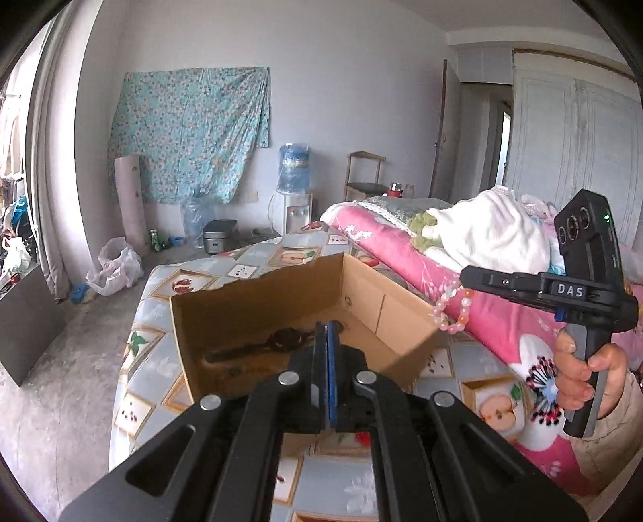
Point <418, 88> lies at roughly 1.890m from the camera.
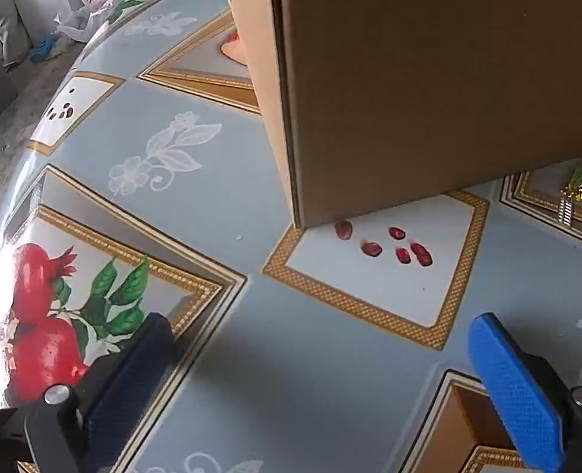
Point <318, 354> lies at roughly 0.109m from the camera.
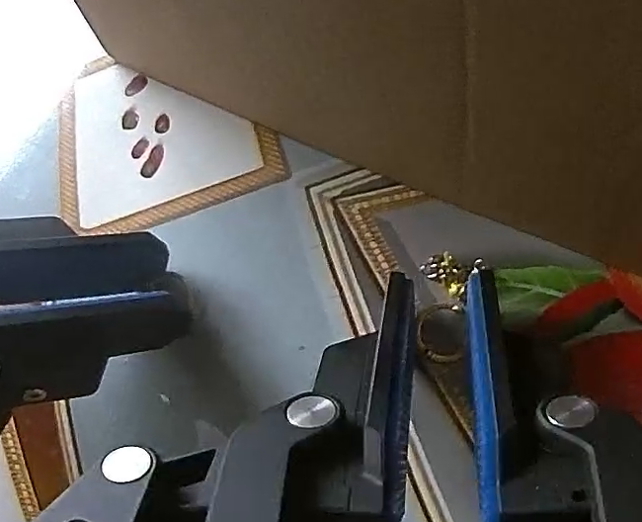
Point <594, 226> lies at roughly 0.108m from the camera.
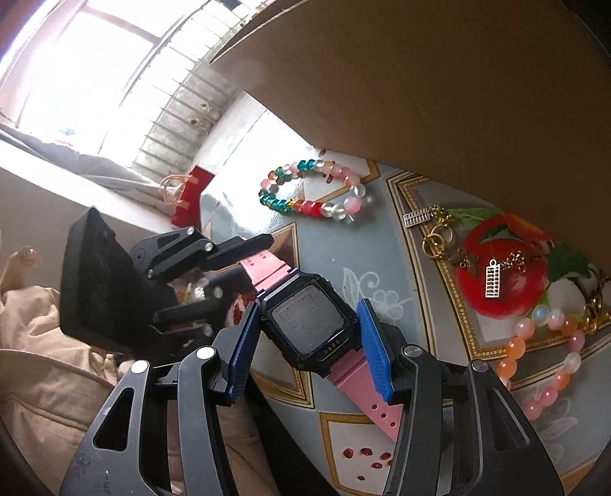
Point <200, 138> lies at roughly 2.601m from the camera.
